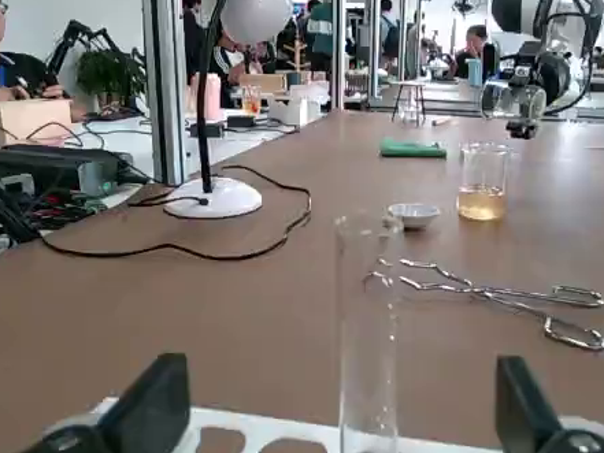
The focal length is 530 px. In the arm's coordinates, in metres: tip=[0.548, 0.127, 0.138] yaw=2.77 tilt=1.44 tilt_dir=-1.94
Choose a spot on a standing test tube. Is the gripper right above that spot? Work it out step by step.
Standing test tube: pixel (367, 349)
Going straight down, the gripper lands at: (345, 363)
Error right in the image ~ 0.006 m
Error up in the image ~ -0.003 m
Image right, in the arm's axes = (cos(yaw), sin(yaw)) = (cos(2.77), sin(2.77)) = (-0.932, 0.363)
Image up, in the arm's axes = (-sin(yaw), cos(yaw)) = (-0.363, -0.932)
Move = error right * image right + error up * image up = 0.006 * (-0.932, 0.363) + (-0.003) * (-0.363, -0.932) = (-0.005, 0.005) m
New position = tip + move = (0.548, 0.127) + (-0.005, 0.005) = (0.543, 0.132) m
Length of the move = sqrt((-0.005)**2 + 0.005**2) = 0.007 m
Lined up (within 0.02 m)? 0.007 < 0.02, so yes
